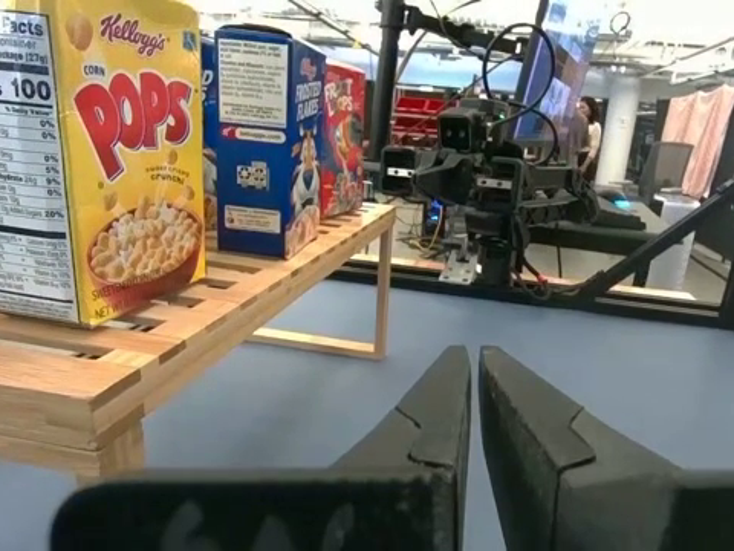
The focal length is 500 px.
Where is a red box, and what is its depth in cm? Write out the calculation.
Pixel: (341, 169)
Endpoints: (341, 213), (343, 65)
Size in the image = √((343 − 341)² + (213 − 65)²) = 148 px
True size ≈ 11.2 cm
Distance from the camera = focal length × true size / size in the image = 500 × 11.2 / 148 = 37.8 cm
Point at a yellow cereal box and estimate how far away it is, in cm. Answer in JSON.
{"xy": [80, 68], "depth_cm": 15.5}
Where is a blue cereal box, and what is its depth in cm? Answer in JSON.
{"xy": [269, 66], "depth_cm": 25.3}
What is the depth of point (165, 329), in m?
0.183
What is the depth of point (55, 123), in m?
0.150
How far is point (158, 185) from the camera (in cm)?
19.7
